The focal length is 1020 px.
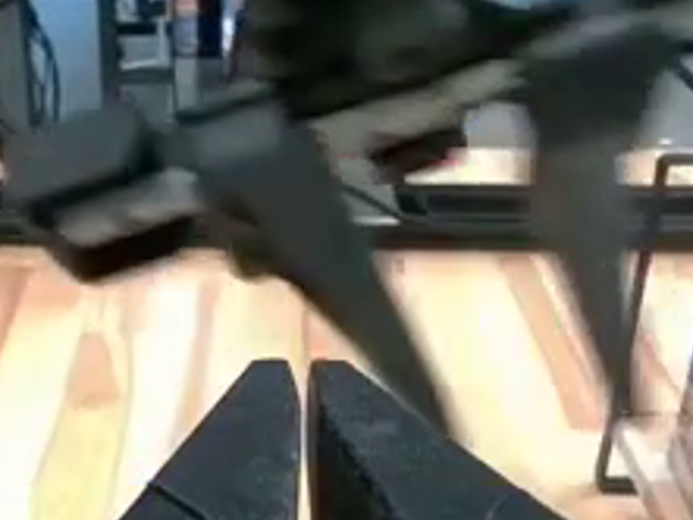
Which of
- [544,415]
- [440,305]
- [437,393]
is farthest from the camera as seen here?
[440,305]

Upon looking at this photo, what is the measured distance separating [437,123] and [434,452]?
159 millimetres

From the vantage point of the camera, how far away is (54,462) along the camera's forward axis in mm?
521

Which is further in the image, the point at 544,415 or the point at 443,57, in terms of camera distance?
the point at 544,415

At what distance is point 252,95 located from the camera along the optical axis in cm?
21.4

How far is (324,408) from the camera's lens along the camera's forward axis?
0.306ft

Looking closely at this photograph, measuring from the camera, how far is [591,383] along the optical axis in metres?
0.611

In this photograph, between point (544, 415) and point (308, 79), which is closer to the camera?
point (308, 79)

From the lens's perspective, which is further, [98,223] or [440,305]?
[440,305]

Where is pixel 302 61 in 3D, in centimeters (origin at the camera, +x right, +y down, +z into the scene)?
(-1.0, -4.3, 21.8)

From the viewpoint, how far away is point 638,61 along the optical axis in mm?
214

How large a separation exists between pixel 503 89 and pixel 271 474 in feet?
0.546

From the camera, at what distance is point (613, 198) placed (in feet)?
0.711

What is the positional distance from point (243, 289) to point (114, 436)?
6.85 inches

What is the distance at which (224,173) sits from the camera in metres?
0.206

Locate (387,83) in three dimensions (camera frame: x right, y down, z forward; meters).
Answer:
(0.008, -0.038, 0.222)

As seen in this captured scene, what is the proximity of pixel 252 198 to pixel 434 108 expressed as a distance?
5.0 cm

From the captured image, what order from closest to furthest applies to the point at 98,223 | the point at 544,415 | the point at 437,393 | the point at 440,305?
the point at 437,393, the point at 98,223, the point at 544,415, the point at 440,305

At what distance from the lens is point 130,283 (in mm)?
685

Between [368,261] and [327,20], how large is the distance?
5.2 cm

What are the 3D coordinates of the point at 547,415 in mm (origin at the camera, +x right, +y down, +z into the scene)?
(109, 86, 584)

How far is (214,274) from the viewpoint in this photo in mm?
706

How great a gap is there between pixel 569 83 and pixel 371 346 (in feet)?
0.221
